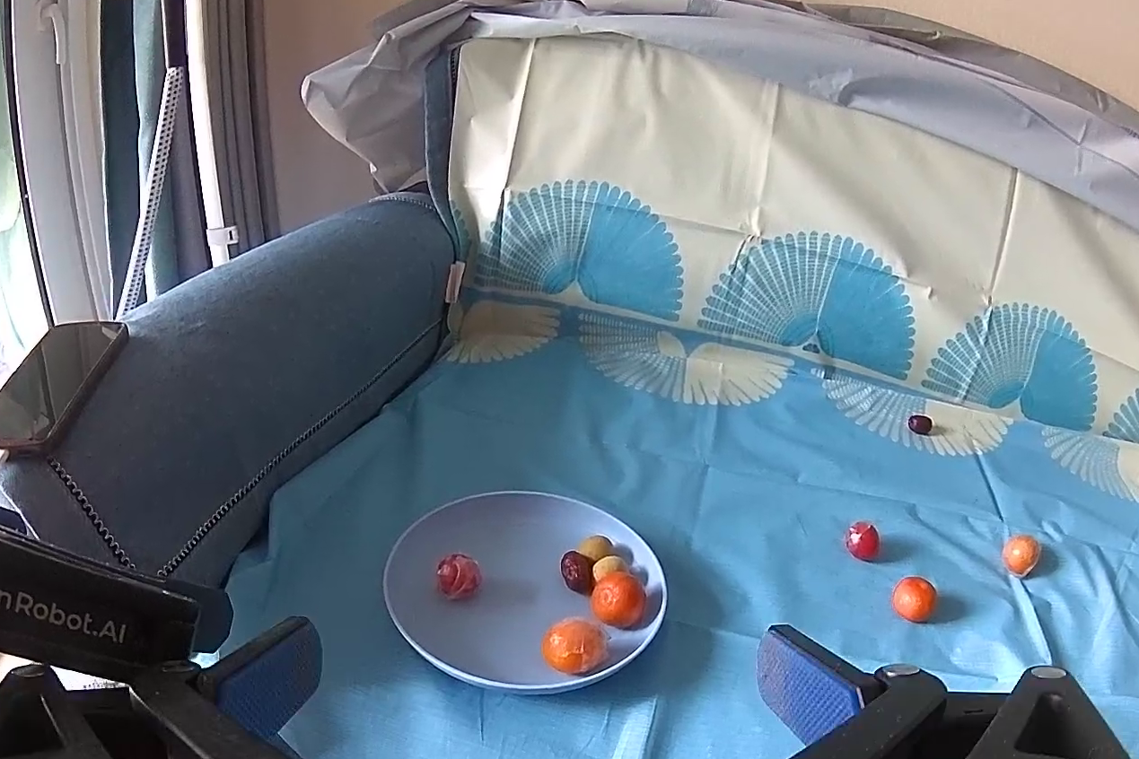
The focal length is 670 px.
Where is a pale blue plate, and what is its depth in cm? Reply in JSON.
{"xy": [494, 667], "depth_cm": 41.5}
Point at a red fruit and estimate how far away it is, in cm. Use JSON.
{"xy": [862, 539], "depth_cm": 51.2}
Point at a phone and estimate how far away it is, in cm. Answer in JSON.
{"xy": [49, 398], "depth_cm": 36.1}
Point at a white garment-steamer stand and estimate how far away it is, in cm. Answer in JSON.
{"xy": [203, 92], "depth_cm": 75.1}
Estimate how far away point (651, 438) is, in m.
0.666
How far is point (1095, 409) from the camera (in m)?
0.665
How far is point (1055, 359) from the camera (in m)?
0.666
